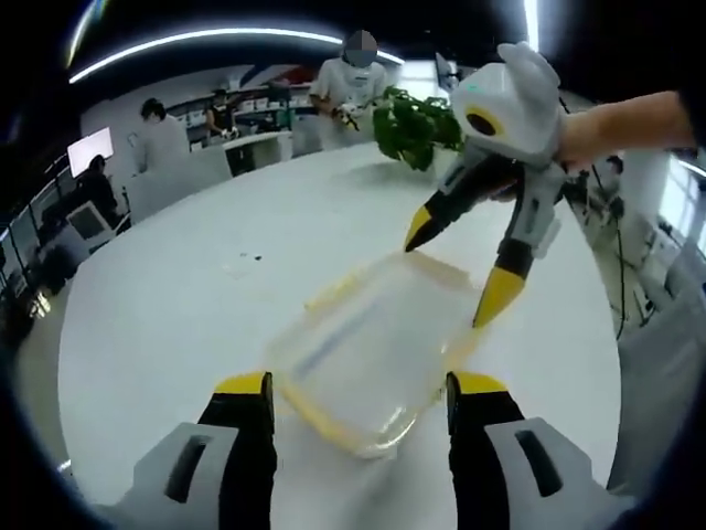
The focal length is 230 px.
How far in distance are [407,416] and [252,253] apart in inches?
12.96

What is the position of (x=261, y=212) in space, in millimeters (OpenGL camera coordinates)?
(-223, 118, -490)

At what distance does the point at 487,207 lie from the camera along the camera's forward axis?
53.8 centimetres

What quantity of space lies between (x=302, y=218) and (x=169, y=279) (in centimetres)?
28.9

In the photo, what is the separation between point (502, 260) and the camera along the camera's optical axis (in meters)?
0.14

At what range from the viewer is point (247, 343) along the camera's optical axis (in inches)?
8.75

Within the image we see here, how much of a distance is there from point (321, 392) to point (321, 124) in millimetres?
1546

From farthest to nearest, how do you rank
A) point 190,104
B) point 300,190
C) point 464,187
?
point 190,104 → point 300,190 → point 464,187

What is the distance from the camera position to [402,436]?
0.14 m

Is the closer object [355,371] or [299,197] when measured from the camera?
[355,371]

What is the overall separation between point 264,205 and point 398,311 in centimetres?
43.3

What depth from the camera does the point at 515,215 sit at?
13.7cm

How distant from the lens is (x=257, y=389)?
80 mm

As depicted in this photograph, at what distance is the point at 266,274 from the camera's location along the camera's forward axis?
31.6cm

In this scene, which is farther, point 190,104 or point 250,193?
point 190,104

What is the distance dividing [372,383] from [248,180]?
0.80 metres

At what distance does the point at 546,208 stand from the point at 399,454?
213 millimetres

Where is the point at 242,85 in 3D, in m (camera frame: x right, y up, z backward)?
(-2.401, 3.637, -3.253)

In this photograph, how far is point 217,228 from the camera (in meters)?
0.44

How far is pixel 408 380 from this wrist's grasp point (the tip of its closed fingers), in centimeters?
9.6

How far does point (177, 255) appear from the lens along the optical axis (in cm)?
35.7

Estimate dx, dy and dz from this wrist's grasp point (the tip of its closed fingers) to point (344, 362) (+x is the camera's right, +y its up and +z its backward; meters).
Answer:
(-0.012, -0.040, -0.080)

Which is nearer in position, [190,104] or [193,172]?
[193,172]

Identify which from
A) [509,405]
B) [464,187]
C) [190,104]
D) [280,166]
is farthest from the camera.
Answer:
[190,104]

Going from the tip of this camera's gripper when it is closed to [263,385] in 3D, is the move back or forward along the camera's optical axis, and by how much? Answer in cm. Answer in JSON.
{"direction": "back", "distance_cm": 4.0}

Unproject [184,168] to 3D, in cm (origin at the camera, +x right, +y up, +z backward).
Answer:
(-66.8, 36.7, -64.9)

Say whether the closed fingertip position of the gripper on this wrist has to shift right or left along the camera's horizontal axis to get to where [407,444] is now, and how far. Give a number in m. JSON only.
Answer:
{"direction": "right", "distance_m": 0.041}
